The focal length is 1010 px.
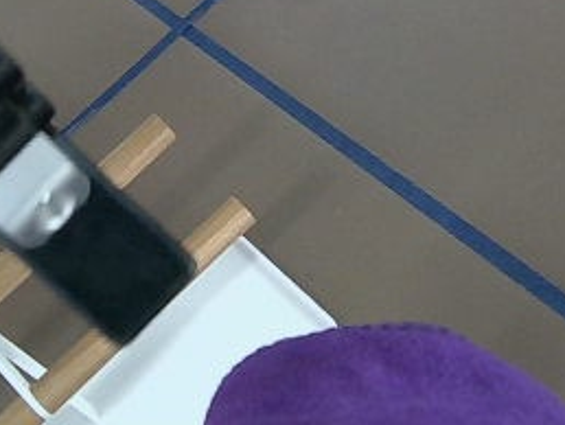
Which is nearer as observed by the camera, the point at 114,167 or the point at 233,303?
the point at 114,167

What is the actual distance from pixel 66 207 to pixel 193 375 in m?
0.356

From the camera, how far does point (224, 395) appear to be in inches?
7.51

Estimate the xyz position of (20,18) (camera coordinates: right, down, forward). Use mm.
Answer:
(-193, -143, 724)

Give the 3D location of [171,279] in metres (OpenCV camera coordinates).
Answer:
(-0.021, 0.013, 0.193)

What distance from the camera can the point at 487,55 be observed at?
1.867ft

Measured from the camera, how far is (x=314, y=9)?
63.0 cm

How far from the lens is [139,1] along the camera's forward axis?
689 mm

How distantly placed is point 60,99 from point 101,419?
9.15 inches

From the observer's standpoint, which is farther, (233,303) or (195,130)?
(195,130)

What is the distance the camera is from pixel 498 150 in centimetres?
53.7

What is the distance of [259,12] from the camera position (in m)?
0.645

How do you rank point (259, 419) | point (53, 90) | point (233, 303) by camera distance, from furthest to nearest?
point (53, 90) > point (233, 303) > point (259, 419)

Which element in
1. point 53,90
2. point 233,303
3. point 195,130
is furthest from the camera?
point 53,90

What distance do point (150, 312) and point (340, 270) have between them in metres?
0.342

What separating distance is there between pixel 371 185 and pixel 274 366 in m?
0.367

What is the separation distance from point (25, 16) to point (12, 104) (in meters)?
0.581

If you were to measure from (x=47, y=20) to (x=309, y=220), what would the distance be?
282 millimetres

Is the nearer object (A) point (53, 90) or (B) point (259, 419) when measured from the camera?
(B) point (259, 419)

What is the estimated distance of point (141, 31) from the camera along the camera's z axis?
2.208 ft

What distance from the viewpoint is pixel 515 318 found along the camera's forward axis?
490 mm

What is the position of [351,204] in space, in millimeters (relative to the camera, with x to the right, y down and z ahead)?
(36, -4, 550)

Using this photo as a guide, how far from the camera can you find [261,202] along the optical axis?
0.570m
